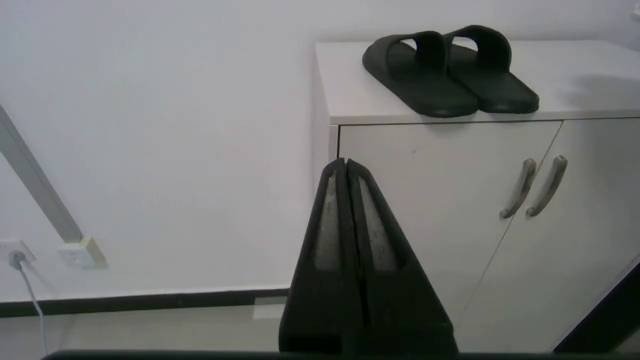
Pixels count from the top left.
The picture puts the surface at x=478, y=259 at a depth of 442 millimetres.
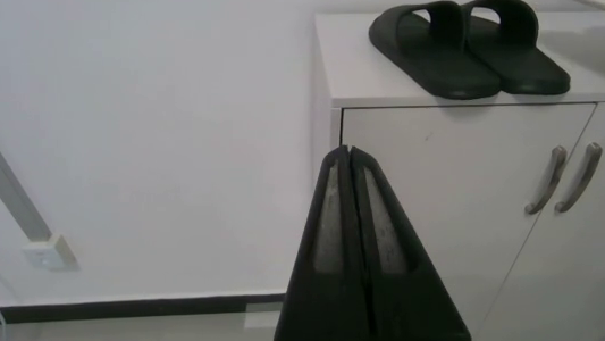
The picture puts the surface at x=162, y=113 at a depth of 568 millimetres.
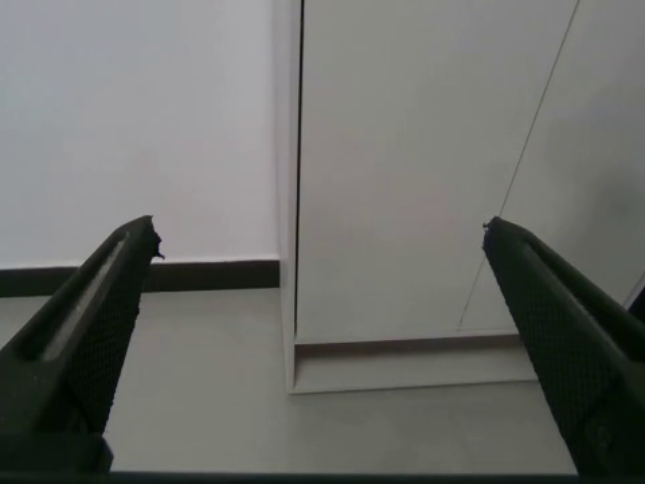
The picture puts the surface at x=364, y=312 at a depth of 556 millimetres.
